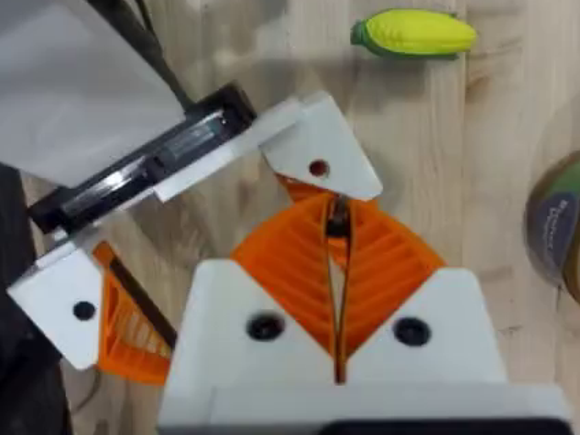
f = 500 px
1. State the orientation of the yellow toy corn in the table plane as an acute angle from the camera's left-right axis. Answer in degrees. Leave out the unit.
1
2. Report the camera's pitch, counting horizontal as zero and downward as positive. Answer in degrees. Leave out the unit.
74
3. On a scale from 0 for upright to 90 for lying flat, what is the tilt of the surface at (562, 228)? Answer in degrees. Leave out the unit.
7
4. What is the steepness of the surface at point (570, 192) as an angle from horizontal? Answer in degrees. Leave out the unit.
83
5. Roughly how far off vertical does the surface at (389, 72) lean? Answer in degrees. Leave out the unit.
90
